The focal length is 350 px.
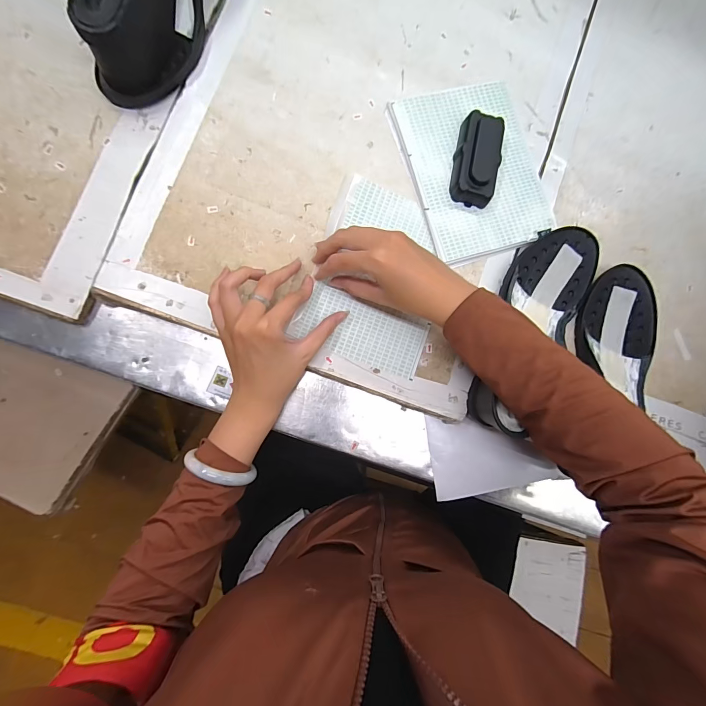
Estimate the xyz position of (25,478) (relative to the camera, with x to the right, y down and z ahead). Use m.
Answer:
(-0.537, 0.207, 0.567)

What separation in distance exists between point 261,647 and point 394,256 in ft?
0.954

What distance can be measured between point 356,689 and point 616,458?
23.8cm

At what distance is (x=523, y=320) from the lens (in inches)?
12.47

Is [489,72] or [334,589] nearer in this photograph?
[334,589]

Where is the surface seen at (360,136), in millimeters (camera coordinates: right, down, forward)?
(9, -258, 424)

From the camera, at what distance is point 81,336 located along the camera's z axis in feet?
1.257

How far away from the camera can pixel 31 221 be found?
0.370m

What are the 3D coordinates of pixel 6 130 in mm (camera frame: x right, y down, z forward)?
(-367, -235, 377)

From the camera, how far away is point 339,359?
0.384 meters

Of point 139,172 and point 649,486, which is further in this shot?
point 139,172

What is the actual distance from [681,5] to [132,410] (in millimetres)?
1360

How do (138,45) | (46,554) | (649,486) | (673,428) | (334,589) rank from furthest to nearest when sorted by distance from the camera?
(46,554)
(673,428)
(138,45)
(649,486)
(334,589)

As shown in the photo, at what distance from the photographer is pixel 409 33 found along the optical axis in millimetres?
448

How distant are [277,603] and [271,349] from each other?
0.200 metres

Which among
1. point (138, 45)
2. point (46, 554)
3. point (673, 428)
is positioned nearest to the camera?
point (138, 45)

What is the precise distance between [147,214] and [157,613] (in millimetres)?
389

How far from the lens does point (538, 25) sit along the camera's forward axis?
473mm

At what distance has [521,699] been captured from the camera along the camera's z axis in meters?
0.176

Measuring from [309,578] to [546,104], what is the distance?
1.964 ft

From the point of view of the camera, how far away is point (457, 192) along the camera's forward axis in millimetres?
412

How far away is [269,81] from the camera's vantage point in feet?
1.369

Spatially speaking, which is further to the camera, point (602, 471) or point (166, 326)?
point (166, 326)
